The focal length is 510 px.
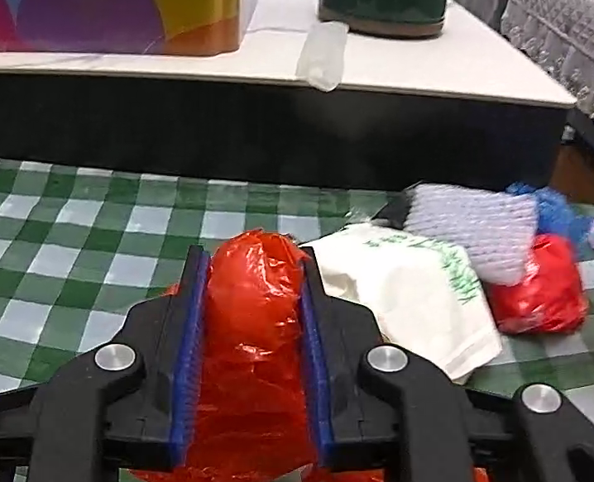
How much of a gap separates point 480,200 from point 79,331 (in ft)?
0.89

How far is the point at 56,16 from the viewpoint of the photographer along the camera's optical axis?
36.9 cm

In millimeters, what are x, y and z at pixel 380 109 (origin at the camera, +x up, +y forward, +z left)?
(100, 383, -66)

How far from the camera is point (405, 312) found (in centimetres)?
25.6

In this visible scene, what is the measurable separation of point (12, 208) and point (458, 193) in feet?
1.14

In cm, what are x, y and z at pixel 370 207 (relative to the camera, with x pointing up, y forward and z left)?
(2.6, 41.8, -6.0)

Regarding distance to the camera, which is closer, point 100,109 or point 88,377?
point 88,377

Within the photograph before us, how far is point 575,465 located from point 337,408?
37 mm

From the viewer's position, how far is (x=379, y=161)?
41.3 cm

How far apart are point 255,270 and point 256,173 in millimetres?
311

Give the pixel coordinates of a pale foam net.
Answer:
[477,232]

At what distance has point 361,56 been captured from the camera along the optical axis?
0.42m

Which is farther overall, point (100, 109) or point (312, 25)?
point (312, 25)

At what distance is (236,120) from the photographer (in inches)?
15.35

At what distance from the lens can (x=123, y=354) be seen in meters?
0.08

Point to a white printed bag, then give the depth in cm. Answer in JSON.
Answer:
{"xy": [411, 298], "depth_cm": 26.3}

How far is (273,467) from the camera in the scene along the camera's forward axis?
141 millimetres

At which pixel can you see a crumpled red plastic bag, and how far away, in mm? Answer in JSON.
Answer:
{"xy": [254, 340], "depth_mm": 112}

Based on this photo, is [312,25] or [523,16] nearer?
[312,25]

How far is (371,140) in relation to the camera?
1.311ft

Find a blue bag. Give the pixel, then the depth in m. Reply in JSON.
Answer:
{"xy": [556, 212], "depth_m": 0.358}
